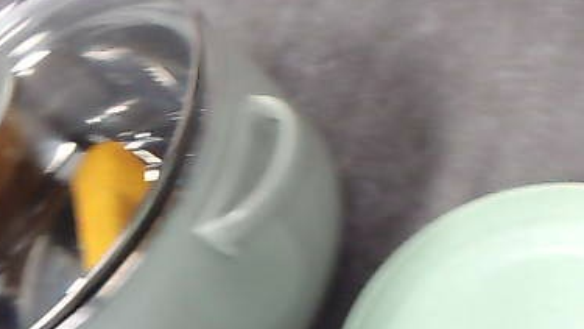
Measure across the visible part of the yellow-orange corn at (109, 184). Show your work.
Actual span: about 5.9 cm
Opposite edges: (77, 232), (131, 152)
Span in pixels = sqrt((131 - 77)^2 + (232 - 152)^2) = 97 px
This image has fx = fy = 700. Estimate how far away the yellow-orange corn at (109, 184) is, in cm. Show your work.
Distance from the camera = focal length * actual span / span in pixels = 700 * 5.9 / 97 = 42.6 cm
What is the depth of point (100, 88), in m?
0.412
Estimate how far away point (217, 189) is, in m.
0.301
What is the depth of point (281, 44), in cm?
53.9
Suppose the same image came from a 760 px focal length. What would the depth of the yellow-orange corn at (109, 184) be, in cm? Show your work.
Distance from the camera = focal length * actual span / span in pixels = 760 * 5.9 / 97 = 46.2 cm
